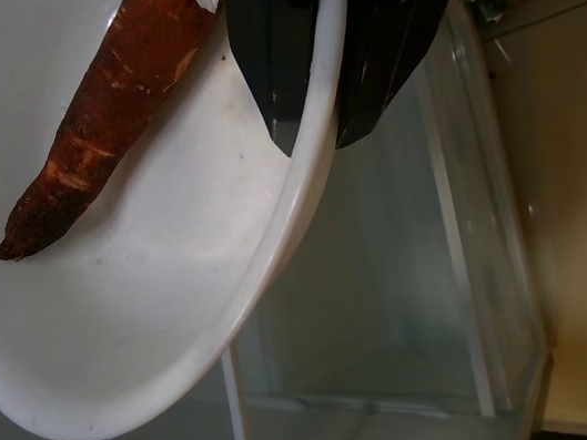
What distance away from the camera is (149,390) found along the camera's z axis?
8.7cm

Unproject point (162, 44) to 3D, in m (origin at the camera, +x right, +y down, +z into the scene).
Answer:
(-0.033, -0.044, 0.110)

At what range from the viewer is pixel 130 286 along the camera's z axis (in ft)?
0.454

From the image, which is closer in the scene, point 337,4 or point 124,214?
point 337,4

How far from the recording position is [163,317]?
0.413 ft

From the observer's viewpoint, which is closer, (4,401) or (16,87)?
(4,401)

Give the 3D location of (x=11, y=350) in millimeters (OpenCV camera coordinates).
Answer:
(-80, 37, 125)

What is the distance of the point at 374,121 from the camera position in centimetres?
7.6

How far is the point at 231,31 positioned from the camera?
0.222 feet

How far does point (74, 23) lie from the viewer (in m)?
0.157

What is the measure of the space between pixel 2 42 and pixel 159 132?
0.076 meters

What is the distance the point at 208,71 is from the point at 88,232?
70 millimetres

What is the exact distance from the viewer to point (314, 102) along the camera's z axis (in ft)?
0.220

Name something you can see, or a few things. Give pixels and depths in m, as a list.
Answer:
- carrot (108, 103): 0.120 m

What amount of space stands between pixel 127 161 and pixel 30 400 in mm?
74

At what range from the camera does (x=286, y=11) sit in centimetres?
6.1

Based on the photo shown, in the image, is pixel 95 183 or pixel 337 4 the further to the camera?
pixel 95 183
